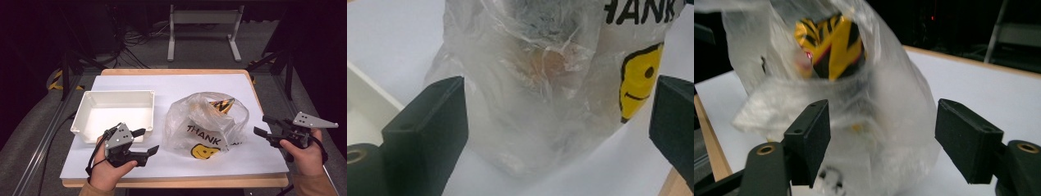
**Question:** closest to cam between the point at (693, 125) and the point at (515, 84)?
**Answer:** point at (693, 125)

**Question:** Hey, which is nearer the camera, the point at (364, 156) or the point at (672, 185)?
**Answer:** point at (364, 156)

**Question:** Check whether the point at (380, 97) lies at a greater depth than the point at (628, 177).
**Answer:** No.

